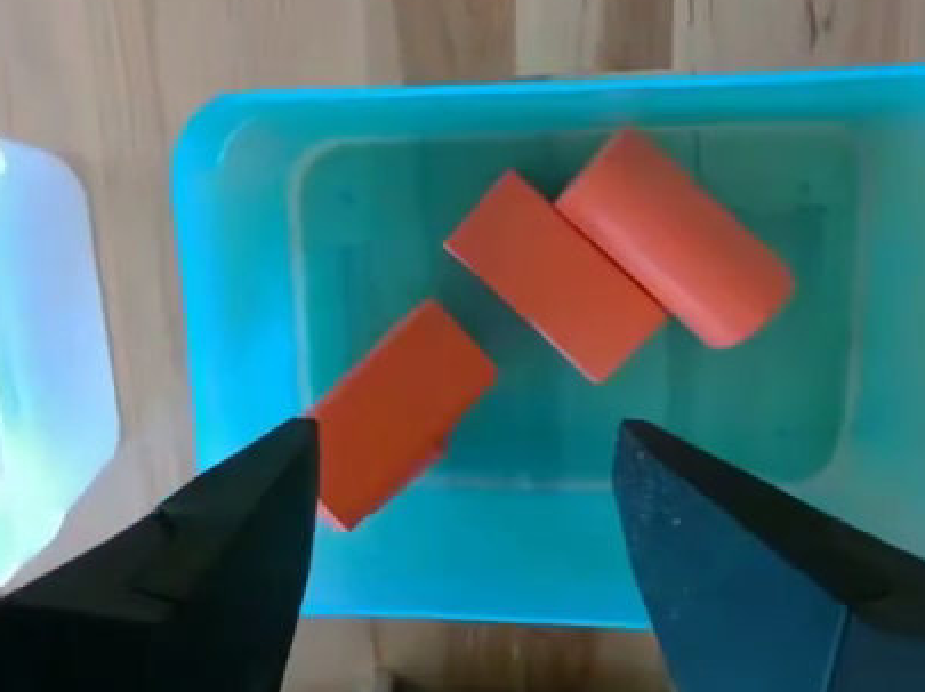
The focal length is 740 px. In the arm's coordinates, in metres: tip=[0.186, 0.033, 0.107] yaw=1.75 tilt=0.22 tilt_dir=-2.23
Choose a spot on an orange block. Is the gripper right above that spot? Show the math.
Orange block: at (515, 243)
Spot straight below the gripper: (506, 317)
Error right in the picture ≈ 0.002 m
Error up in the picture ≈ 0.024 m
Picture right, in the arm's axes = (cos(yaw), sin(yaw)) = (cos(1.75), sin(1.75)) = (-0.178, 0.984)
Picture up, in the arm's axes = (-sin(yaw), cos(yaw)) = (-0.984, -0.178)
Move = error right × picture right + error up × picture up = 0.002 × (-0.178, 0.984) + 0.024 × (-0.984, -0.178) = (-0.024, -0.002) m
Goal = tip + move = (0.186, 0.033) + (-0.024, -0.002) = (0.162, 0.031) m
Length of the move = √((-0.024)² + (-0.002)²) = 0.024 m
Lined up (within 0.02 m)? 0.024 ≥ 0.02, so no
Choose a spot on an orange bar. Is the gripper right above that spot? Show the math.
Orange bar: at (393, 405)
Spot straight below the gripper: (506, 317)
Error right in the picture ≈ -0.029 m
Error up in the picture ≈ -0.018 m
Picture right, in the arm's axes = (cos(yaw), sin(yaw)) = (cos(1.75), sin(1.75)) = (-0.178, 0.984)
Picture up, in the arm's axes = (-sin(yaw), cos(yaw)) = (-0.984, -0.178)
Move = error right × picture right + error up × picture up = -0.029 × (-0.178, 0.984) + (-0.018) × (-0.984, -0.178) = (0.023, -0.025) m
Goal = tip + move = (0.186, 0.033) + (0.023, -0.025) = (0.209, 0.008) m
Length of the move = √(0.023² + (-0.025)²) = 0.034 m
Lined up (within 0.02 m)? 0.034 ≥ 0.02, so no
